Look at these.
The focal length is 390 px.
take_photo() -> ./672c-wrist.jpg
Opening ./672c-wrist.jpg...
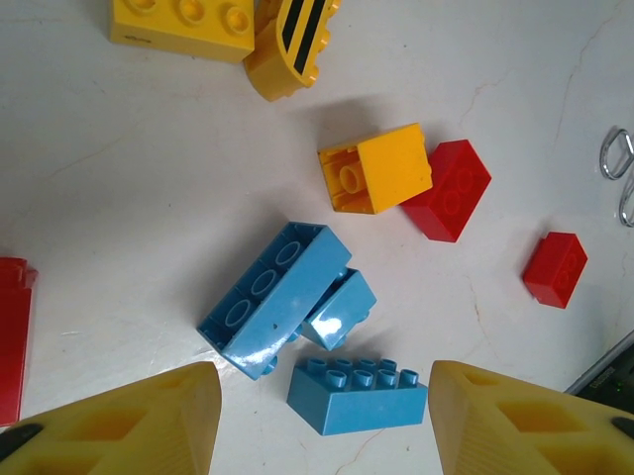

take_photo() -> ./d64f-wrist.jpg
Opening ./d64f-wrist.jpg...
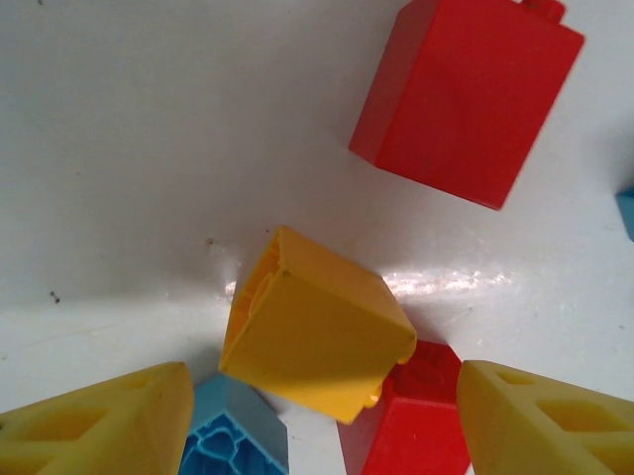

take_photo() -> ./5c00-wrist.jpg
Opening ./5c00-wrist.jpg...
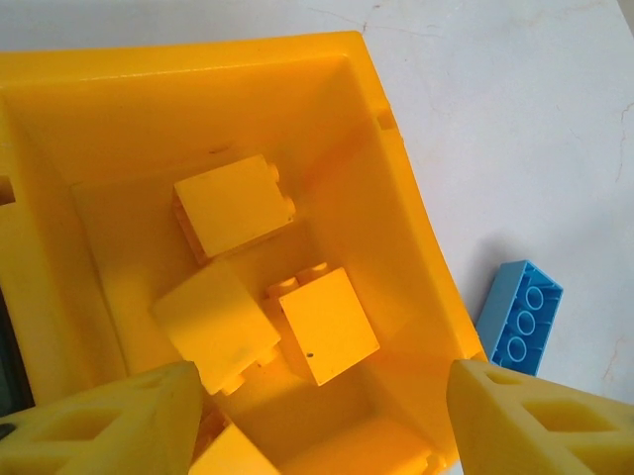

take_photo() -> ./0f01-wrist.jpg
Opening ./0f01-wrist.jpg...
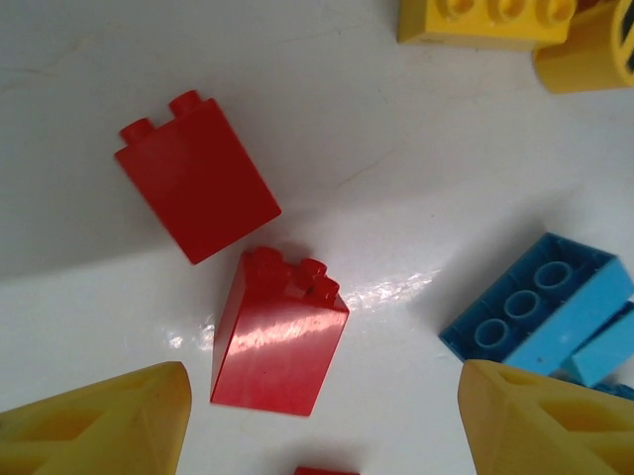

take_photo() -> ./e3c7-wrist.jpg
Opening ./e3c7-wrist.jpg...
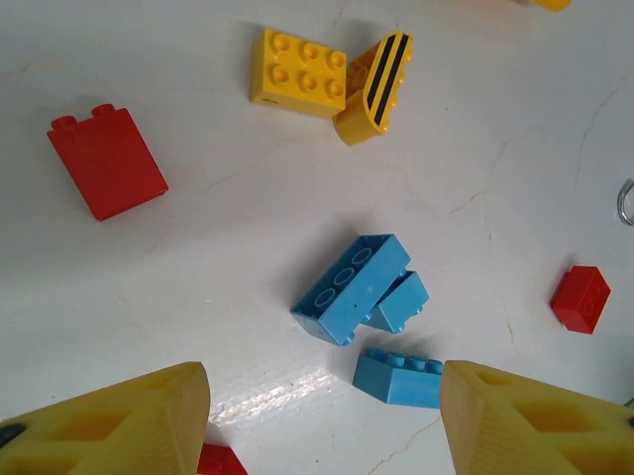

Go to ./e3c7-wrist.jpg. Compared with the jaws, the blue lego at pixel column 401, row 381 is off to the right.
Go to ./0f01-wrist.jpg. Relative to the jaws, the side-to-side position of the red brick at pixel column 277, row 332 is 1.3 cm left.
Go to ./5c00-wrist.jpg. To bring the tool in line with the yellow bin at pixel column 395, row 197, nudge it right.
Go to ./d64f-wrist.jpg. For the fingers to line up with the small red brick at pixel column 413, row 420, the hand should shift 2.4 cm right.
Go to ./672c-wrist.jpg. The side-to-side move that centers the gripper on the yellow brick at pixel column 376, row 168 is 2.3 cm right.
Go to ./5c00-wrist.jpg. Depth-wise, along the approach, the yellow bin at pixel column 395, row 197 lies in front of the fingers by 5.6 cm.
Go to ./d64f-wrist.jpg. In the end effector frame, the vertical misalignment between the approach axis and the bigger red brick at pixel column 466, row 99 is 6.3 cm up.
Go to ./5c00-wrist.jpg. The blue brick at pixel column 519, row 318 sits 16.6 cm from the gripper's fingertips.
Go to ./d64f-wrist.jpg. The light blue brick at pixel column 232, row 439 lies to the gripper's left.
